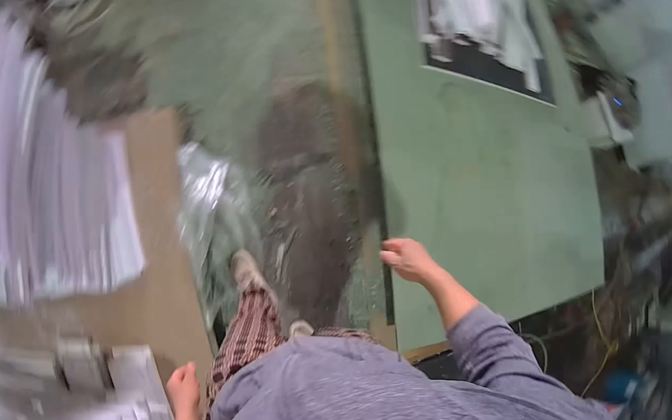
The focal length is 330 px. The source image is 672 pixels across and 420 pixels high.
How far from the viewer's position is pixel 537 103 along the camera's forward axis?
46.69 inches

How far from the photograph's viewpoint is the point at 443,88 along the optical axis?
1062 millimetres

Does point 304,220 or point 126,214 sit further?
point 304,220

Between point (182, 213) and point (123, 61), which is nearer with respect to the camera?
point (182, 213)

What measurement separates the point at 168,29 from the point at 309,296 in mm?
1202

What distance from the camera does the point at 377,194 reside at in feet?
3.930

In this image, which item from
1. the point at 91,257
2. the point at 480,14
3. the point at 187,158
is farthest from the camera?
the point at 480,14

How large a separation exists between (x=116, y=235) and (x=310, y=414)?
0.846m

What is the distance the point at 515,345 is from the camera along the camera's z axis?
322 mm

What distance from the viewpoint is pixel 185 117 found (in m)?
1.028

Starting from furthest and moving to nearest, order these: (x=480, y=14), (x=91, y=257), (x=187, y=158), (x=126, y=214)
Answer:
(x=480, y=14), (x=187, y=158), (x=126, y=214), (x=91, y=257)

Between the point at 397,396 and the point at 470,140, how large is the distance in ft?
3.356

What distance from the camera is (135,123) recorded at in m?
0.927

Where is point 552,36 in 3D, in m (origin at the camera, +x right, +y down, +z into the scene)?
(1.149, -0.921, 1.306)

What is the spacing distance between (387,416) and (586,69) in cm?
202.4

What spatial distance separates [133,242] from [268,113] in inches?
25.90

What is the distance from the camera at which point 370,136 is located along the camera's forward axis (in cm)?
119.9

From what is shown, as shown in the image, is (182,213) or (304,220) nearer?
(182,213)

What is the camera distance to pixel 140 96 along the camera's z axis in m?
1.023

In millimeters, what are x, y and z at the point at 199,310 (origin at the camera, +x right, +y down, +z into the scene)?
(-412, 303, 908)

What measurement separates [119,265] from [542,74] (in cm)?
182.6

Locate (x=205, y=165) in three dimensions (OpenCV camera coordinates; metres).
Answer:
(-0.406, -0.138, 0.970)

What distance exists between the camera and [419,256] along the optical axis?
1.714 ft
